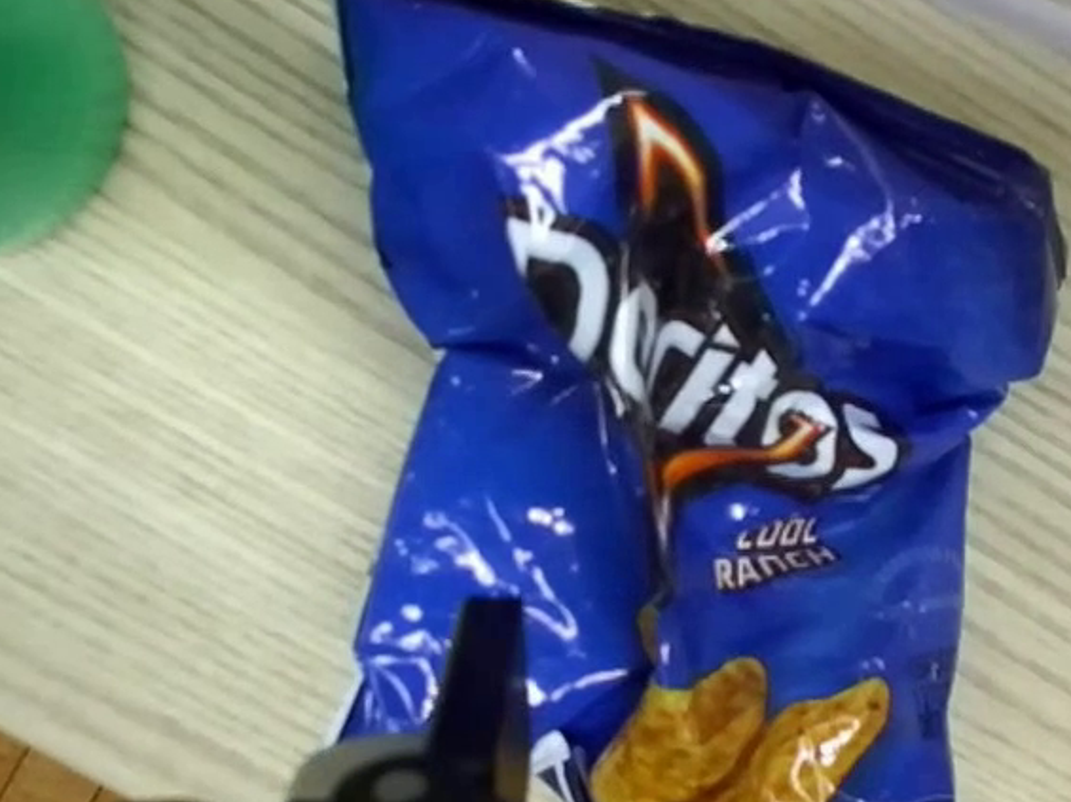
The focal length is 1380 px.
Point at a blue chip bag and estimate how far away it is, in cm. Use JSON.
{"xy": [725, 262], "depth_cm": 18.5}
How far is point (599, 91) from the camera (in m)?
0.179
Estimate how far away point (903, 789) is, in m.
0.208
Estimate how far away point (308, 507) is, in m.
0.243
